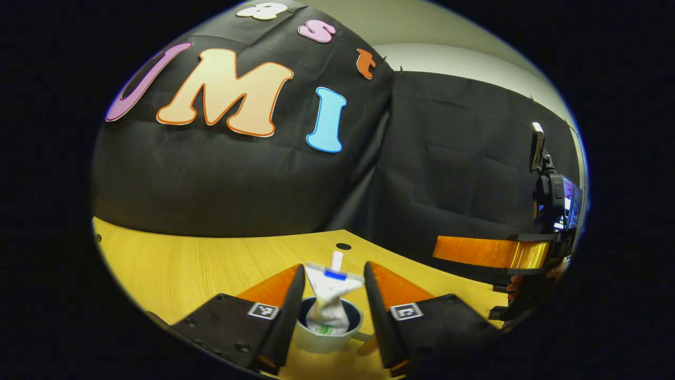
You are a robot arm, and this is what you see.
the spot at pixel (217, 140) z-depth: 32.0 cm
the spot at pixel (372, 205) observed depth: 77.9 cm
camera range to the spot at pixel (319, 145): 54.3 cm
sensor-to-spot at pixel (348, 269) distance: 39.3 cm
